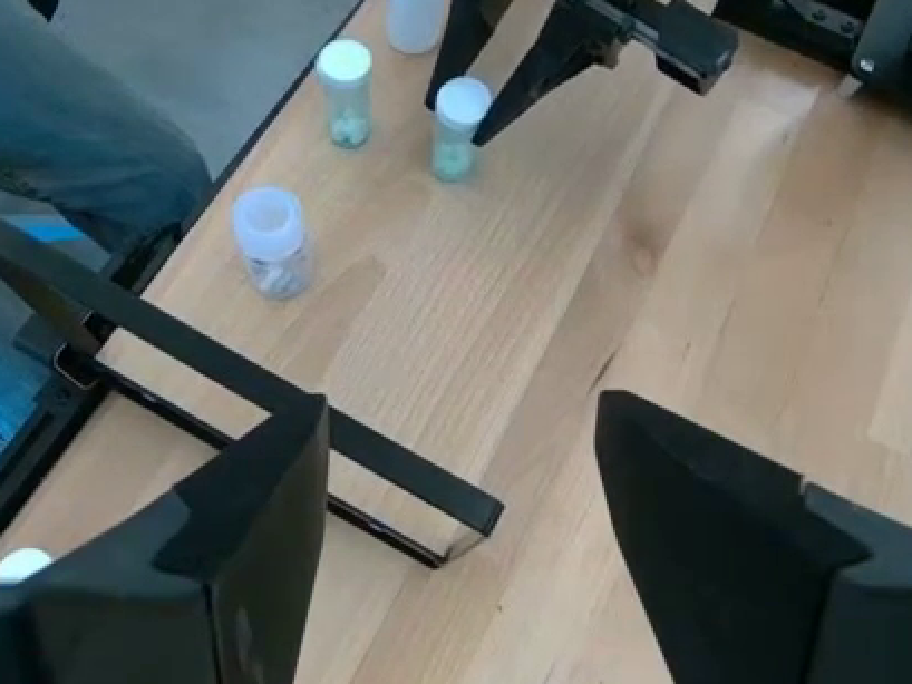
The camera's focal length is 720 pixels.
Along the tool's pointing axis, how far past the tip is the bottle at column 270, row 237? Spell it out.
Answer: Nine inches
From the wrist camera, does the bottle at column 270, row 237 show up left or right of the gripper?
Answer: Left
